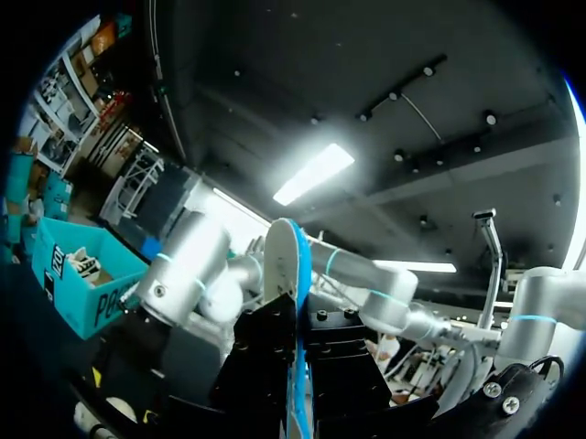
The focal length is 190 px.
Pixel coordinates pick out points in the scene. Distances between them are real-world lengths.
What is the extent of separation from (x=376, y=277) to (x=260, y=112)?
2525 millimetres

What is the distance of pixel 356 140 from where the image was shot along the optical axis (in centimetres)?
204.7

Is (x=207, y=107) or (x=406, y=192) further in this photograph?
(x=207, y=107)

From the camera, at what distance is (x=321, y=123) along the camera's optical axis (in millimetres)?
2053

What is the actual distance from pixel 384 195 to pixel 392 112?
3.921 feet

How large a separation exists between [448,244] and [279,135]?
3.309 m

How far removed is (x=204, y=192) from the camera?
4.411 metres

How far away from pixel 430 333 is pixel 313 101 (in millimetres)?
2212

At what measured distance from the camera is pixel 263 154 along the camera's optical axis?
3.027m

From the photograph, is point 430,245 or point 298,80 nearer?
point 298,80

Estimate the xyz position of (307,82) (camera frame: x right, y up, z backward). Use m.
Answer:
(0.095, 1.485, -1.625)

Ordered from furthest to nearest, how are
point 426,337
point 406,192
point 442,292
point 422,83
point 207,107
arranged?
point 442,292
point 207,107
point 406,192
point 422,83
point 426,337

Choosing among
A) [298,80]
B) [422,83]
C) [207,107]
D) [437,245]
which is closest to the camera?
[422,83]

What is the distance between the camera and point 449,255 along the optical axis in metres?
2.841

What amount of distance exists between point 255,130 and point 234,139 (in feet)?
1.967

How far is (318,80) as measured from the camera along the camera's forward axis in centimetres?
154.2

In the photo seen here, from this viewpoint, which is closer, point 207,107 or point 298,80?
point 298,80

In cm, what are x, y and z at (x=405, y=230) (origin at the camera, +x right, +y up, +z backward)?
(182.1, -9.1, -294.1)

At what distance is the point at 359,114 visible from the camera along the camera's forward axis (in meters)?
1.720

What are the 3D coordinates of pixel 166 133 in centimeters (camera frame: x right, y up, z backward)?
(-289.0, 199.0, -316.5)

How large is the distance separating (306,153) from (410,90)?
1.692 metres

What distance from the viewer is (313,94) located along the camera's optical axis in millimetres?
1735

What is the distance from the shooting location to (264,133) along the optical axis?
2.577 m
